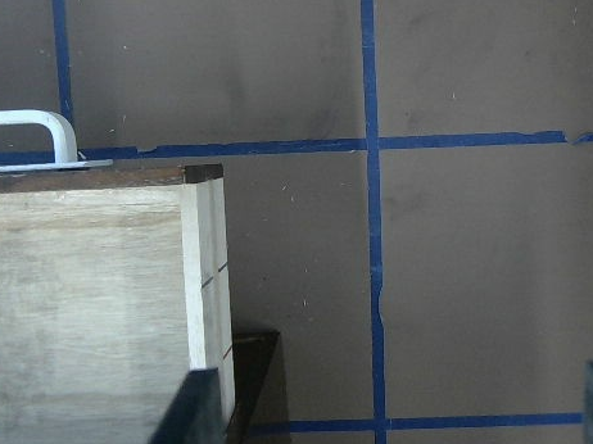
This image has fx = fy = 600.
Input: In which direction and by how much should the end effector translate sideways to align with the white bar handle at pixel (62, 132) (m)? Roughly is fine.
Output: 0.17m to the left
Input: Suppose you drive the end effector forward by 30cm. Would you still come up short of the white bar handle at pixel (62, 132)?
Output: no
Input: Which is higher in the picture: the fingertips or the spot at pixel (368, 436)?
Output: the fingertips
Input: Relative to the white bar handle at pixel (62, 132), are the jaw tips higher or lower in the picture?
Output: lower
